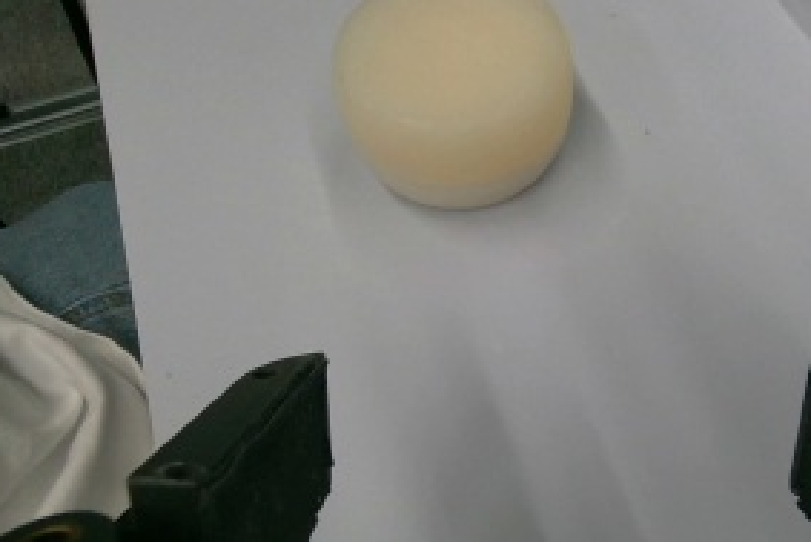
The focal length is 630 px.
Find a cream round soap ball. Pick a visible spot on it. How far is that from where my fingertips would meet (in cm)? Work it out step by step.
Where the fingertips would meet: pixel (549, 377), depth ≈ 11.2 cm
Cream round soap ball: pixel (454, 61), depth ≈ 15.5 cm
Forward = object depth - fingertip depth = 15.5 - 11.2 = 4.3 cm
Right of the fingertips ≈ -2.0 cm
Down from the fingertips ≈ -7.6 cm
Total distance = √(forward² + right² + down²) = √(4.3² + (-2.0)² + (-7.6)²) = 9.0 cm
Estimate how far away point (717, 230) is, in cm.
17.5
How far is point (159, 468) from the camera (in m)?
0.062
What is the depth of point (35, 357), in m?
0.270
